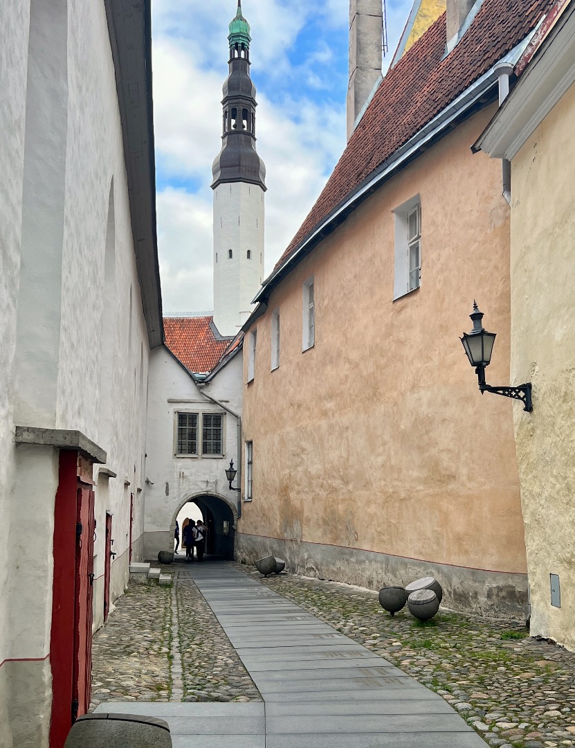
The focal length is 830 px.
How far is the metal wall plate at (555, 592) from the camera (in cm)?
793.4
